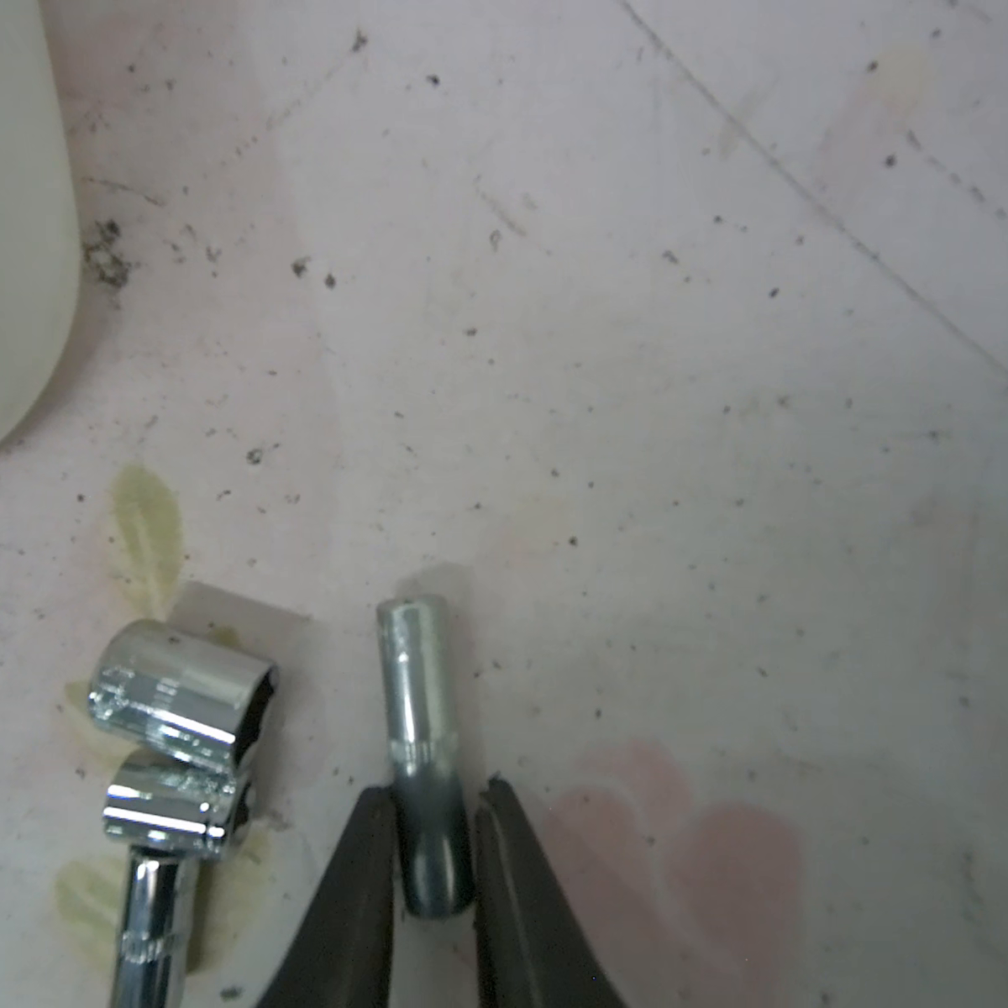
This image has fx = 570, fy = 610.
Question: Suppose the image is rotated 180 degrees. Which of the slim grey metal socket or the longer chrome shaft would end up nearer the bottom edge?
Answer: the slim grey metal socket

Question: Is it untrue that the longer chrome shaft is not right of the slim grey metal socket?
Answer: no

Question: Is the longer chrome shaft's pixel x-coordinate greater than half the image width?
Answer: no

